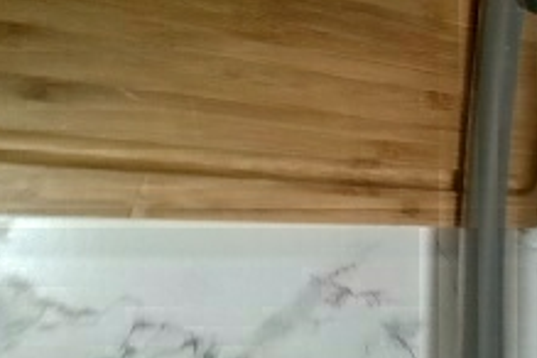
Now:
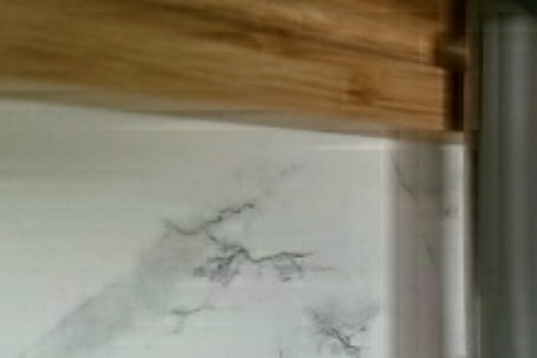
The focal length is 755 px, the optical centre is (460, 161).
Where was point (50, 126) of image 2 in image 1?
[259, 232]
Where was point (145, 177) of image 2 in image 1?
[301, 254]
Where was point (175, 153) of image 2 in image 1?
[315, 241]
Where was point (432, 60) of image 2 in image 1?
[452, 186]
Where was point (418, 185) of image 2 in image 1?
[449, 251]
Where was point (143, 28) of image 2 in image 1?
[302, 191]
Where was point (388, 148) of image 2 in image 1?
[433, 231]
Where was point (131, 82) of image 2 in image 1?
[296, 217]
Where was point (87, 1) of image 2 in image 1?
[278, 182]
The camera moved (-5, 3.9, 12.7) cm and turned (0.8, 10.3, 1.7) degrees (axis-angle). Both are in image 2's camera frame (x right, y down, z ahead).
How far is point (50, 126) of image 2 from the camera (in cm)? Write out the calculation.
Match in image 1: (259, 232)
Lens distortion: small
Without the rotation = (259, 232) rotated by (-0.8, -10.3, -1.7) degrees = (107, 256)
Parallax in y = 256 - 126 = 130 px
Pixels from centre = 256 - 161 = 95 px
Depth = (focal length * move down - pixels from centre * move ahead) / parallax = (755 * 3.9 - 95 * 12.7) / 130 = (2944.5 - 1206.5) / 130 = 1738 / 130 = 13.4 cm
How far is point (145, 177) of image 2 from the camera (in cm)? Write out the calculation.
Match in image 1: (301, 254)
Lens distortion: small
Without the rotation = (301, 254) rotated by (-0.8, -10.3, -1.7) degrees = (155, 277)
Parallax in y = 277 - 177 = 100 px
Pixels from centre = 277 - 161 = 116 px
Depth = (focal length * move down - pixels from centre * move ahead) / parallax = (755 * 3.9 - 116 * 12.7) / 100 = (2944.5 - 1473.2) / 100 = 1471.3 / 100 = 14.7 cm
